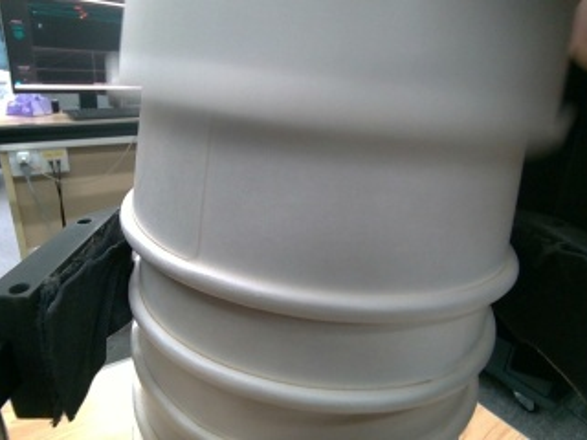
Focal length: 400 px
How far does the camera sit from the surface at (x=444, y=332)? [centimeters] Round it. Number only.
6
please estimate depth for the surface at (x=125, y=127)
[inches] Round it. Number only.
41
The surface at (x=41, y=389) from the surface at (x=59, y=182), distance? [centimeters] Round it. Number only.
143
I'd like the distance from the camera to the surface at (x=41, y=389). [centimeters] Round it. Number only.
6
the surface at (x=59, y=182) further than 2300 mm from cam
no
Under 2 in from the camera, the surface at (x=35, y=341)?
no
